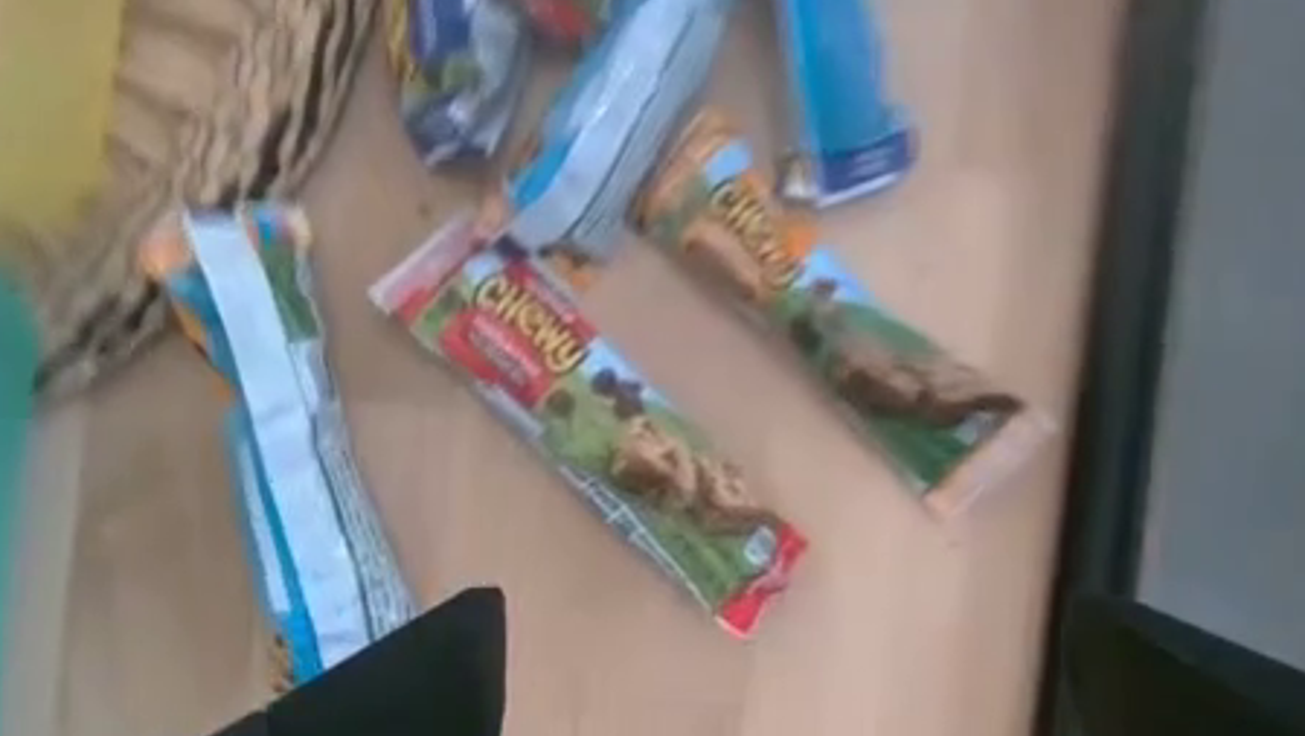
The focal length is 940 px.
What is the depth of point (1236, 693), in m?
0.08
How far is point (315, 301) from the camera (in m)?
0.25
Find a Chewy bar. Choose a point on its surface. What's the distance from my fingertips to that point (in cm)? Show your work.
Where the fingertips would meet: pixel (779, 653), depth ≈ 10.9 cm
Chewy bar: pixel (486, 306), depth ≈ 25.3 cm
Ahead = object depth - fingertip depth = 25.3 - 10.9 = 14.4 cm
Right of the fingertips ≈ -6.5 cm
Down from the fingertips ≈ -6.9 cm
Straight-line distance = sqrt(ahead^2 + right^2 + down^2) = sqrt(14.4^2 + (-6.5)^2 + (-6.9)^2) = 17.2 cm
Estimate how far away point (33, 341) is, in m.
0.24
